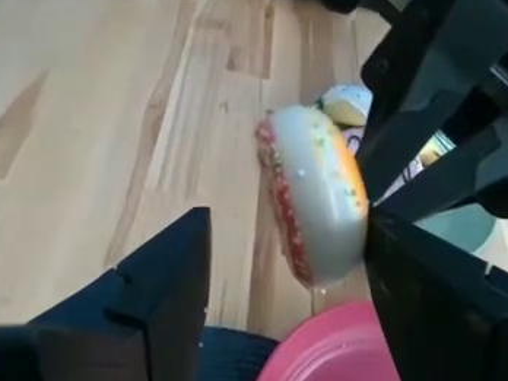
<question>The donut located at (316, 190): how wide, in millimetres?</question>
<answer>About 21 millimeters</answer>
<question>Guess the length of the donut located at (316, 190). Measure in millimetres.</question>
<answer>About 42 millimeters</answer>
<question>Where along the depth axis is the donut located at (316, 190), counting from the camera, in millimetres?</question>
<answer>About 102 millimeters</answer>
